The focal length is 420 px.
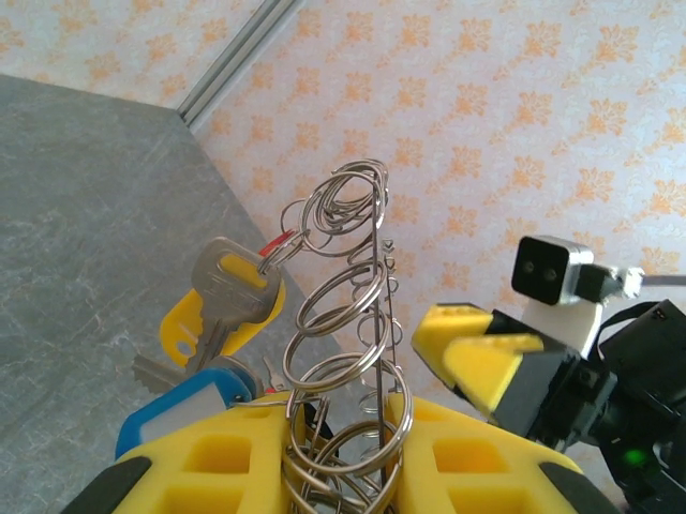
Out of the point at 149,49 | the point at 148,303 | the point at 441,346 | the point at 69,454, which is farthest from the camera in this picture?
the point at 149,49

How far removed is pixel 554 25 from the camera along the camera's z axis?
0.589 m

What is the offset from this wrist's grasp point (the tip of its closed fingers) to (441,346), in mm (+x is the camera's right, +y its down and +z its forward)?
(64, 21, 171)

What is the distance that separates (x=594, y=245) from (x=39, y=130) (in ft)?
2.509

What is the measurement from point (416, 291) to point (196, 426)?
67.6 cm

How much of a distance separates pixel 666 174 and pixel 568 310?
0.445 m

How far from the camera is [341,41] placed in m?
0.706

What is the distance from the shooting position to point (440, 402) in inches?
29.41

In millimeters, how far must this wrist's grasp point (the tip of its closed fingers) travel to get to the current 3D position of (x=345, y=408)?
584

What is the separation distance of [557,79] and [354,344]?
1.743 feet

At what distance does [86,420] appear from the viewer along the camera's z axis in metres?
0.360

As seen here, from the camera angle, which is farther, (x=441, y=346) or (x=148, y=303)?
(x=148, y=303)

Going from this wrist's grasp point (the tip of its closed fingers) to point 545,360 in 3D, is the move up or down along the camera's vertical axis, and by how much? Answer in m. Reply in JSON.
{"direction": "down", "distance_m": 0.023}

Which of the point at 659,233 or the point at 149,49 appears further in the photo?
the point at 149,49

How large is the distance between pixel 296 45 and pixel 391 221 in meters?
0.351

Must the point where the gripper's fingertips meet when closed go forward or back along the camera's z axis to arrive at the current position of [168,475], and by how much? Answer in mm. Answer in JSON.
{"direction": "back", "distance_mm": 32}

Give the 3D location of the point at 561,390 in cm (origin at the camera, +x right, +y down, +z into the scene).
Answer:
(13.5, 8.0, 25.3)

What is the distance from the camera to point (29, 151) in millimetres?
478

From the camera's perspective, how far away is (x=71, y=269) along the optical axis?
432mm

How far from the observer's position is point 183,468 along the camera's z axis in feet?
0.212

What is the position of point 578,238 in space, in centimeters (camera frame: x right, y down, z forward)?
(36.0, -3.0, 62.6)

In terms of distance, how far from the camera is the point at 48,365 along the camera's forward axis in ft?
1.191

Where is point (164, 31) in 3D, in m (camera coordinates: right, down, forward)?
(-0.265, -0.347, 0.639)

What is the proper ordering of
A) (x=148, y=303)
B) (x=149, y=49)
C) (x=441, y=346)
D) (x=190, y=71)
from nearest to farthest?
(x=441, y=346)
(x=148, y=303)
(x=149, y=49)
(x=190, y=71)

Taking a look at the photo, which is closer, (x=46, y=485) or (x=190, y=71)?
(x=46, y=485)

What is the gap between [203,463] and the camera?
0.072 meters

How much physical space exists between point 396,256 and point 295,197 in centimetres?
21.8
